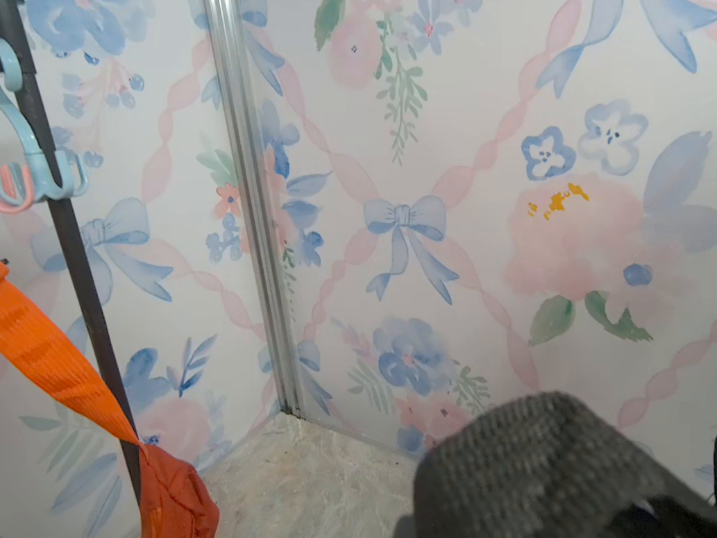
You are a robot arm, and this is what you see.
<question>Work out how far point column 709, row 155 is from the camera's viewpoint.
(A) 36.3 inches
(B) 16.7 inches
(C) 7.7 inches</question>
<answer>B</answer>
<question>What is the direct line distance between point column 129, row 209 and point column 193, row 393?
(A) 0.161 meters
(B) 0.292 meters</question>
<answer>B</answer>
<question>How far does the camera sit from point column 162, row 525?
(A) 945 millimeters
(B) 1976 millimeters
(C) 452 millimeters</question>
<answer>C</answer>
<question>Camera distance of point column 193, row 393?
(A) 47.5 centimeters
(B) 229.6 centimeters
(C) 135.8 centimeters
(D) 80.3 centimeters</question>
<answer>D</answer>
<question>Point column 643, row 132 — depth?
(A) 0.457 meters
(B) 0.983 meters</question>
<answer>A</answer>
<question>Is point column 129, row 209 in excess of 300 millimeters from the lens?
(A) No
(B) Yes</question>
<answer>B</answer>
